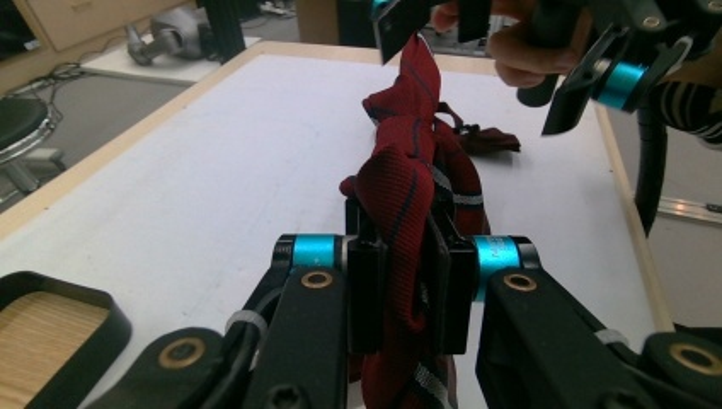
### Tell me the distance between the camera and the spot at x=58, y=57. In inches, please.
It's about 89.3in away.

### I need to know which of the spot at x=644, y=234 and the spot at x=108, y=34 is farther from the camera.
Farther: the spot at x=108, y=34

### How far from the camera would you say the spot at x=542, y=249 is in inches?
It's 11.4in away.

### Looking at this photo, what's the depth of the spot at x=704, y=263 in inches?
It's about 44.4in away.

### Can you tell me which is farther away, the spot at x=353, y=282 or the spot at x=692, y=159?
The spot at x=692, y=159 is the farther one.

